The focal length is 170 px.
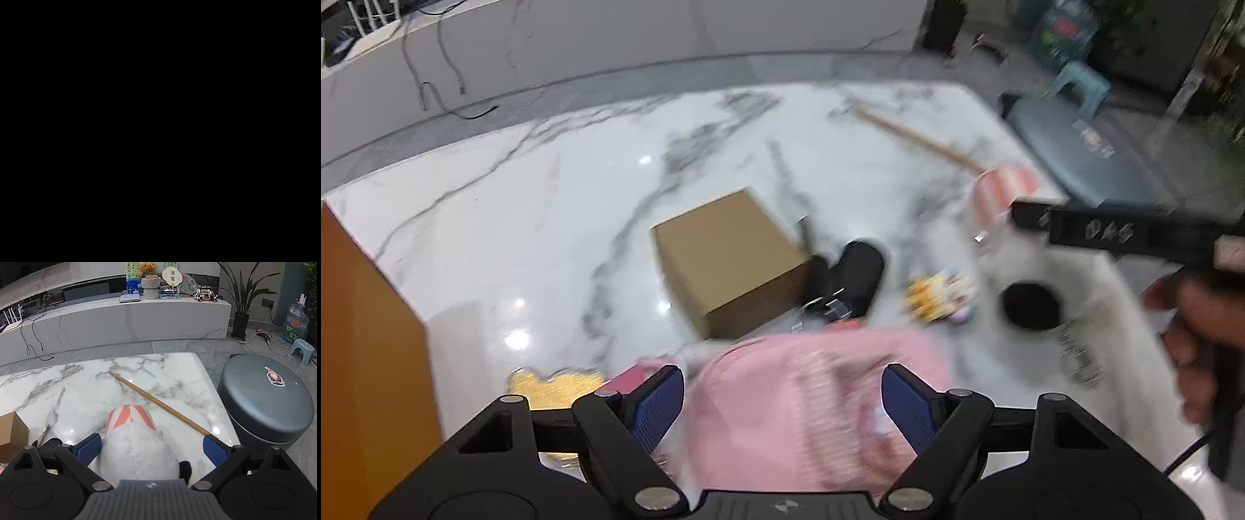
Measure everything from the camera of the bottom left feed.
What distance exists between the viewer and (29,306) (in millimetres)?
1042

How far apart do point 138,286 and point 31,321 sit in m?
0.870

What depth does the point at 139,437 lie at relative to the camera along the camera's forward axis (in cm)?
14.5

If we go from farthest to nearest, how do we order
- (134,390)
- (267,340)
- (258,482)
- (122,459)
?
(267,340)
(134,390)
(122,459)
(258,482)

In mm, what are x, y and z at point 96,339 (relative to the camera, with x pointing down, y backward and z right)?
(-377, -1178, -454)

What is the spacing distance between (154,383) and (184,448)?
12.9 cm

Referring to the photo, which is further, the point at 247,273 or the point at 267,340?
the point at 267,340

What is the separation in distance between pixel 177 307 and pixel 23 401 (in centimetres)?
110.2

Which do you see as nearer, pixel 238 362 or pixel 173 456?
pixel 173 456

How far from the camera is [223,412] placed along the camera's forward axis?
25.3 cm

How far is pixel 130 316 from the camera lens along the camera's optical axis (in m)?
1.107

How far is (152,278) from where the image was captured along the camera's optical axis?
3.303ft

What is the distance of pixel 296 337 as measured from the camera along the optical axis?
1294 mm

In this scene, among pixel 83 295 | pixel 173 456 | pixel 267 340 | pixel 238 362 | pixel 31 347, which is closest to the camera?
pixel 173 456

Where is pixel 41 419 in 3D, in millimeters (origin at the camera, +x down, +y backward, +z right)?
(47, -236, -192)

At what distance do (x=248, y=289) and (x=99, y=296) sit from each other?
3.931 feet

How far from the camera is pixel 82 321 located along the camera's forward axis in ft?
3.491

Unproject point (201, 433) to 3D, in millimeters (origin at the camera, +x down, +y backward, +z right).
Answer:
(56, -224, 58)

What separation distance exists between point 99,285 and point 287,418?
57.44 inches

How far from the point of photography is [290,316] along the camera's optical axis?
125.5cm

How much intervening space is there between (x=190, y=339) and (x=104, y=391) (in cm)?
112.9

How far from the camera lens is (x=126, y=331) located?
3.858 ft

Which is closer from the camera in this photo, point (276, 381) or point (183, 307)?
point (276, 381)
